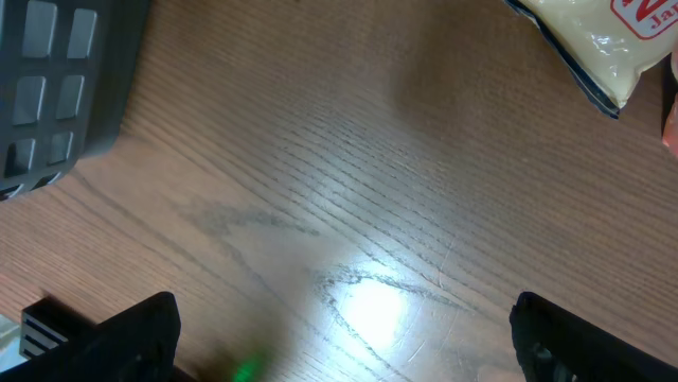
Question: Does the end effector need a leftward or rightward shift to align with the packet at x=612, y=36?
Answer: right

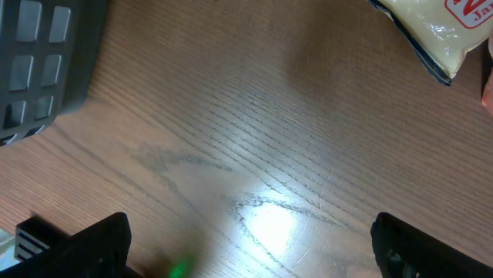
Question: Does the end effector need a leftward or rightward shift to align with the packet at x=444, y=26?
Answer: right

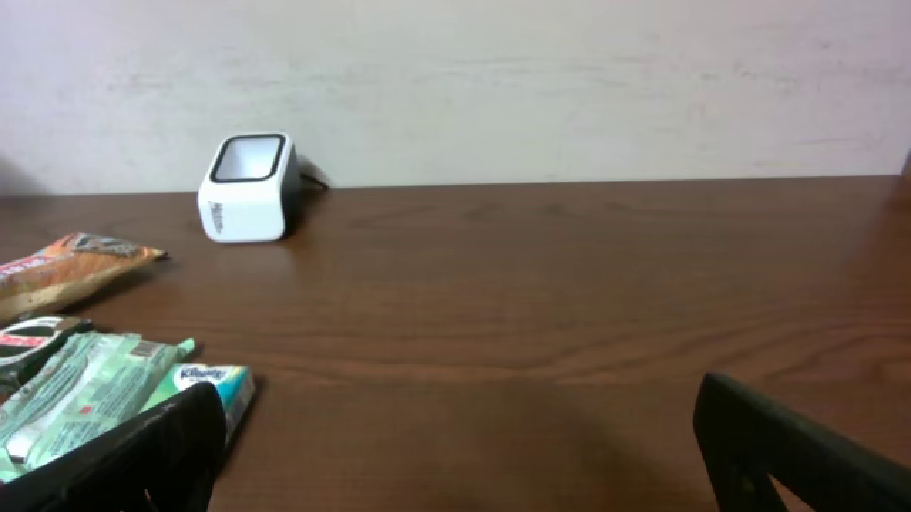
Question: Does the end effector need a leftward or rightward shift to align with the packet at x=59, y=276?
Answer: left

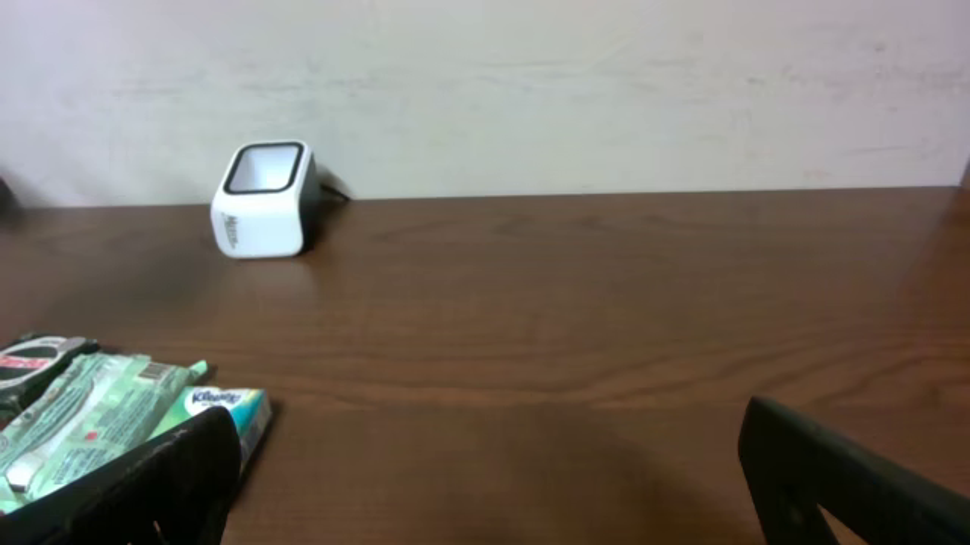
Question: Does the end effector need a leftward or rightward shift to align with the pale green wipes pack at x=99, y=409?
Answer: left

